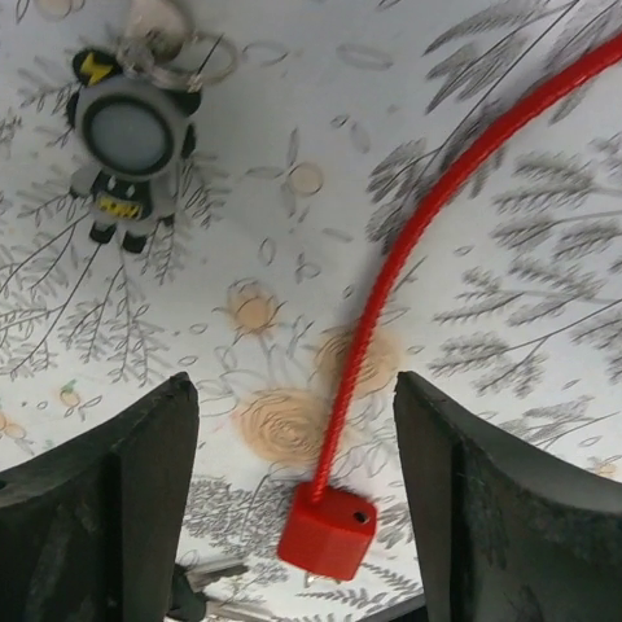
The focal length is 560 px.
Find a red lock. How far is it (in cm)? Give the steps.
Pixel: (329, 530)
Edge pixels: (315, 574), (342, 490)
Apparent span = √((342 - 315)² + (574 - 490)²) = 88 px
Physical span ≈ 3.5 cm
Distance from the camera = focal length × physical span / apparent span = 560 × 3.5 / 88 = 22.3 cm
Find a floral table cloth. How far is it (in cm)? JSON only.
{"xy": [616, 303], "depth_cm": 16.1}
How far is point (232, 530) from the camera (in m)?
0.252
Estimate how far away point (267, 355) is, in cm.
19.2
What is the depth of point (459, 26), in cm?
12.8
